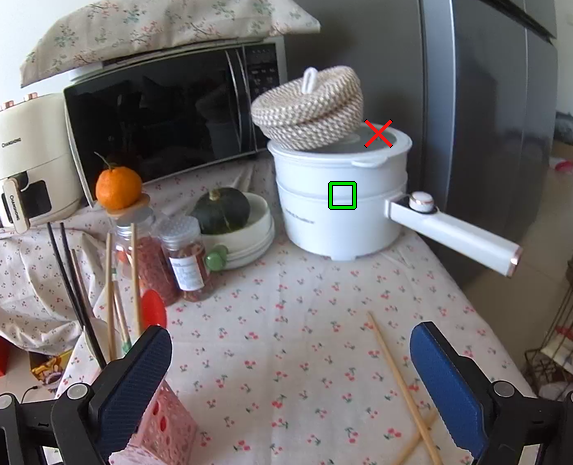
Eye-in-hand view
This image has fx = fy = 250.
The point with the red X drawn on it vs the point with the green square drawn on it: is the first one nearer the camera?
no
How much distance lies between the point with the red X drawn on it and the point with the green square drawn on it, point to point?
Close to 16.2 centimeters.
